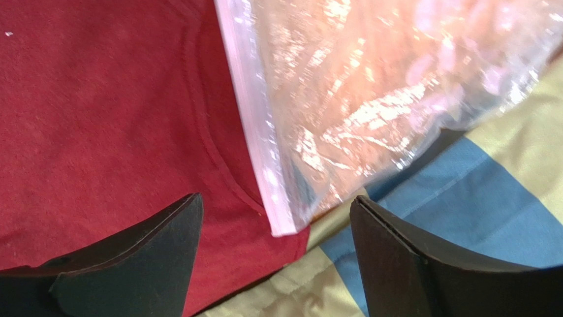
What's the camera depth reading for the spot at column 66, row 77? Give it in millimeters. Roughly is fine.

Roughly 128 mm

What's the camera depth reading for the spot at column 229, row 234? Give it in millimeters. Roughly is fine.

Roughly 217 mm

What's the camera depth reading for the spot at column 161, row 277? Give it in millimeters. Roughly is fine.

Roughly 97 mm

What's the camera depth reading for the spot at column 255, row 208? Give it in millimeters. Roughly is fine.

Roughly 223 mm

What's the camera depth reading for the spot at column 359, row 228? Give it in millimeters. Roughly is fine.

Roughly 134 mm

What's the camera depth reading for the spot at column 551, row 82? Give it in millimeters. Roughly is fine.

Roughly 265 mm

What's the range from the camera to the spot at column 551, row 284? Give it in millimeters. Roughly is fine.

Roughly 43 mm

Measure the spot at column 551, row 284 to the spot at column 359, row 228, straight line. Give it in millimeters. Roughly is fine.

Roughly 91 mm

